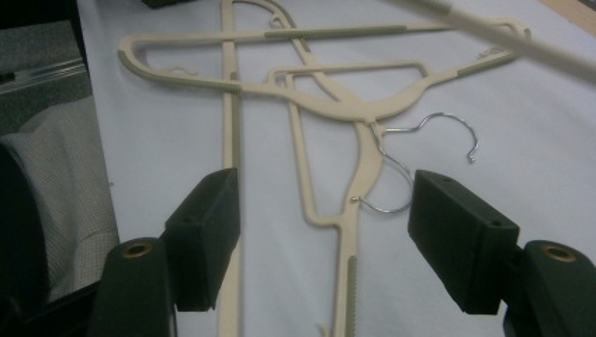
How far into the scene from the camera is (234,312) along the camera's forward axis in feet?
0.581

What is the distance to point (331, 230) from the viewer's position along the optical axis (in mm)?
207

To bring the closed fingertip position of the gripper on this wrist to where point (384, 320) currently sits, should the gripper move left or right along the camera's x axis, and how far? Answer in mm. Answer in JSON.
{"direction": "right", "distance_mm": 43}

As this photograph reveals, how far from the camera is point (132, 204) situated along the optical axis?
0.704 ft

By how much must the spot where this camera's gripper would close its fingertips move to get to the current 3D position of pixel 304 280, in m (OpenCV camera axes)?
(-0.005, 0.063, 0.078)

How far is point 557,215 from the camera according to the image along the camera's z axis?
0.723ft

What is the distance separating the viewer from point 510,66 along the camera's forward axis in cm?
30.5

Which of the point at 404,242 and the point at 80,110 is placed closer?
the point at 404,242

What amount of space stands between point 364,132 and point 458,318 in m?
0.144

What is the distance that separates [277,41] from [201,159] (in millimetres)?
154

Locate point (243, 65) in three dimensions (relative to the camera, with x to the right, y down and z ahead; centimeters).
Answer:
(-5.1, -9.8, 29.1)

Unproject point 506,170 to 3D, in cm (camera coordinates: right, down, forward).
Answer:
(16.5, 0.2, 23.9)

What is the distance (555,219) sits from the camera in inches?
8.61

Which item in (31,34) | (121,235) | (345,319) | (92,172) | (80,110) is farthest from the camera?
(31,34)

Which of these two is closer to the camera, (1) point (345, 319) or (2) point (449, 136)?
(1) point (345, 319)

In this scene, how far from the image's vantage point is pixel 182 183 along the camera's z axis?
8.83 inches

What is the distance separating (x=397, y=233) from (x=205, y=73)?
0.216 meters

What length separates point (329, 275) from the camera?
19.2cm

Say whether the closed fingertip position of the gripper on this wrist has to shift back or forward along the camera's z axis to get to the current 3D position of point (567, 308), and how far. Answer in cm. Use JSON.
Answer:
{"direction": "back", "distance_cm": 6.3}

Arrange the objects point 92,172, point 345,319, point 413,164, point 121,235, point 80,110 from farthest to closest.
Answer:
1. point 80,110
2. point 92,172
3. point 413,164
4. point 121,235
5. point 345,319

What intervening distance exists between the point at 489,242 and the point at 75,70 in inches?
58.57

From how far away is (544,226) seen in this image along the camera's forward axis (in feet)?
0.707

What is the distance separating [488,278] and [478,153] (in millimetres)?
215

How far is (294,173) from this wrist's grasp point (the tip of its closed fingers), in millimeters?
119

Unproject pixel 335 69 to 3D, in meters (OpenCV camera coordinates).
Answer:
(0.036, -0.094, 0.291)

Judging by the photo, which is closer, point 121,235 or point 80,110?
point 121,235

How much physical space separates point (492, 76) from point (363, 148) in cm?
16.6
